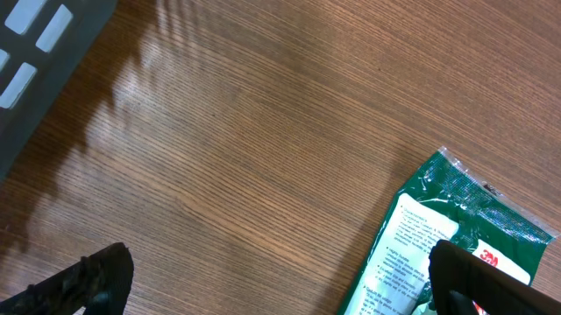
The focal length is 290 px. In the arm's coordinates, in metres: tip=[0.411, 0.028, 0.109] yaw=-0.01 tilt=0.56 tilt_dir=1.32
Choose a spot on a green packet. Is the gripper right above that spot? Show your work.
Green packet: at (447, 206)
Where the gripper would land: (256, 216)
Offset right in the image ≈ 0.151 m
Offset up in the image ≈ 0.008 m
Image right, in the arm's axes = (cos(yaw), sin(yaw)) = (cos(-0.01), sin(-0.01)) = (1.000, -0.010)
Image up, in the arm's axes = (-sin(yaw), cos(yaw)) = (0.010, 1.000)
Move = offset right * image right + offset up * image up = 0.151 * (1.000, -0.010) + 0.008 * (0.010, 1.000) = (0.151, 0.006) m
New position = tip + move = (0.411, 0.028) + (0.151, 0.006) = (0.562, 0.034) m
Distance to move = sqrt(0.151^2 + 0.006^2) = 0.151 m
Lined up (within 0.02 m)? 0.151 >= 0.02, so no
